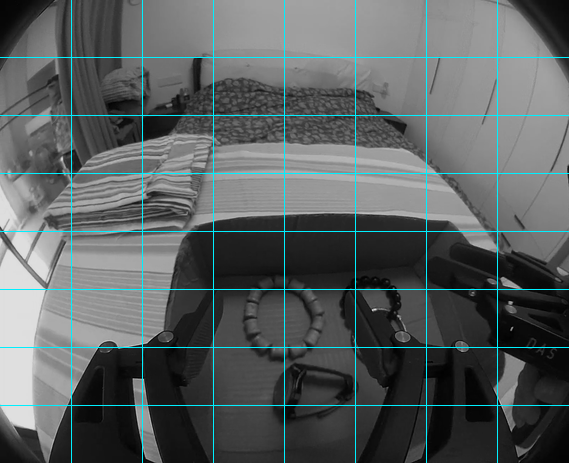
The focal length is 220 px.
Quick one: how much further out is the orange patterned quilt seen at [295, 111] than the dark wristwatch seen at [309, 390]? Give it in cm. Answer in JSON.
{"answer_cm": 137.0}
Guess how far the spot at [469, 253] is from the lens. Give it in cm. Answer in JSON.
{"answer_cm": 12.6}
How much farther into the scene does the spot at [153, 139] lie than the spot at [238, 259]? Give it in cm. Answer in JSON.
{"answer_cm": 18.6}
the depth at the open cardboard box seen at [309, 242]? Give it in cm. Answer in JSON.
{"answer_cm": 20.7}
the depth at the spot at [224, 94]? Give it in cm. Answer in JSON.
{"answer_cm": 144.6}
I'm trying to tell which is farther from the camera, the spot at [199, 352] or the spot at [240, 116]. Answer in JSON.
{"answer": "spot at [240, 116]"}
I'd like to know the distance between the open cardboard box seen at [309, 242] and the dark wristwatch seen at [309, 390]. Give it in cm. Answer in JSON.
{"answer_cm": 14.4}
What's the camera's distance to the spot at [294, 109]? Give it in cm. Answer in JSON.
{"answer_cm": 154.9}
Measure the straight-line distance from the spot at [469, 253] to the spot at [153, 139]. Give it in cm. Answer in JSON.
{"answer_cm": 56.4}
